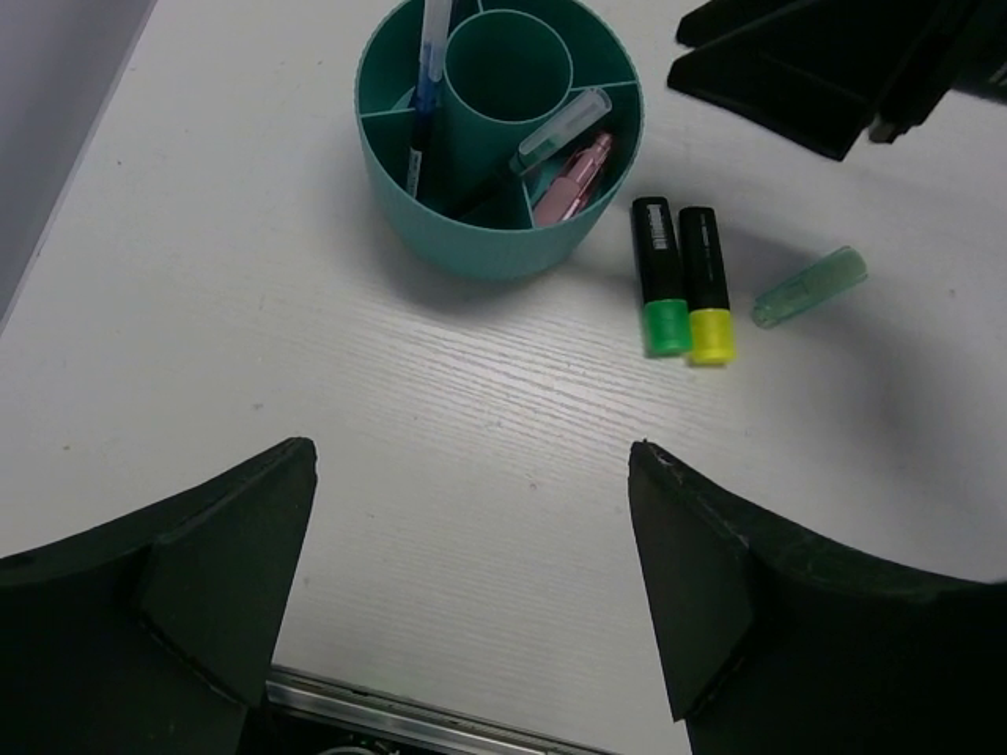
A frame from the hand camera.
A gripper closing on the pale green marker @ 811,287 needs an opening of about 2.5 cm.
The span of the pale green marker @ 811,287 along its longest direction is 8.6 cm.
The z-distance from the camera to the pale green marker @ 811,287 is 40.0 cm.
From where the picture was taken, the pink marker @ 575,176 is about 35.2 cm away.
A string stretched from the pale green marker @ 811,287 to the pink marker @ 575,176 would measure 17.7 cm.
